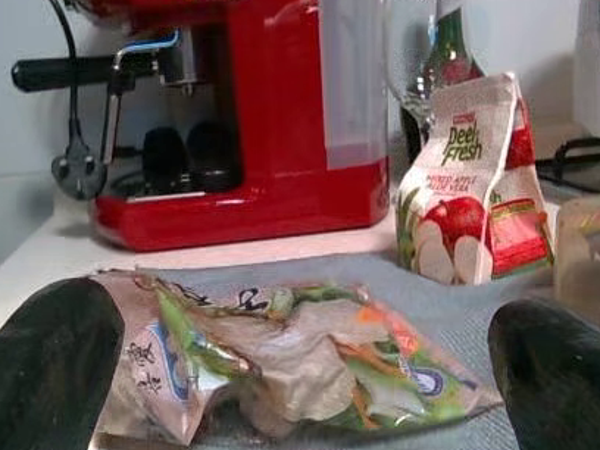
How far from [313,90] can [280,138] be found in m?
0.046

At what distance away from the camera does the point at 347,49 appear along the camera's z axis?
1.576 ft

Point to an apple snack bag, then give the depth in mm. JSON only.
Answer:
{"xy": [475, 178], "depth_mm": 349}

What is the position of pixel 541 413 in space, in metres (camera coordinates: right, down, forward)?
(0.034, 0.027, 0.086)

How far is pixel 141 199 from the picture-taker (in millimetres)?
488

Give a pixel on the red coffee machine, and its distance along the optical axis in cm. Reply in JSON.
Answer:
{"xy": [222, 71], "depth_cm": 50.4}

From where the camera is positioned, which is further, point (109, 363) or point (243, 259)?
point (243, 259)

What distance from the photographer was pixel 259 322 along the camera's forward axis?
0.813ft

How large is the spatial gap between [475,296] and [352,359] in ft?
0.439

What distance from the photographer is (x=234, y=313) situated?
10.24 inches

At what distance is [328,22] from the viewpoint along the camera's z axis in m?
0.471

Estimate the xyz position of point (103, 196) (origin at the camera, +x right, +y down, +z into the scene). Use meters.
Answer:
(-0.172, -0.025, 0.513)

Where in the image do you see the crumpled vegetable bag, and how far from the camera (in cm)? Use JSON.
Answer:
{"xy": [277, 365], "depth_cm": 19.4}

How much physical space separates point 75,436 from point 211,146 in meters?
0.554

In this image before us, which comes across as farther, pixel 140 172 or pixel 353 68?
pixel 140 172

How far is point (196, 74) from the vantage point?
0.530m

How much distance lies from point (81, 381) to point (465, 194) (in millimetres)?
297

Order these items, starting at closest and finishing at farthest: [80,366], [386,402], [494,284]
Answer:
[80,366] → [386,402] → [494,284]

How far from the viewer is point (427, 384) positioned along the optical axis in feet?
0.716

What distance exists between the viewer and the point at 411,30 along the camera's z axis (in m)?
0.625
